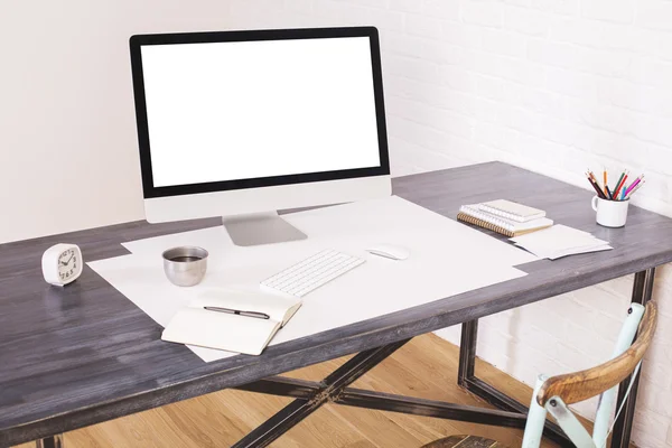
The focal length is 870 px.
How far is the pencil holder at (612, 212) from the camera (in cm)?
211.3
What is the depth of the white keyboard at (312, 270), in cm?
181.3
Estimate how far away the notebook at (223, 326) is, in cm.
155.5
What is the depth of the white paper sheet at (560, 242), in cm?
199.0
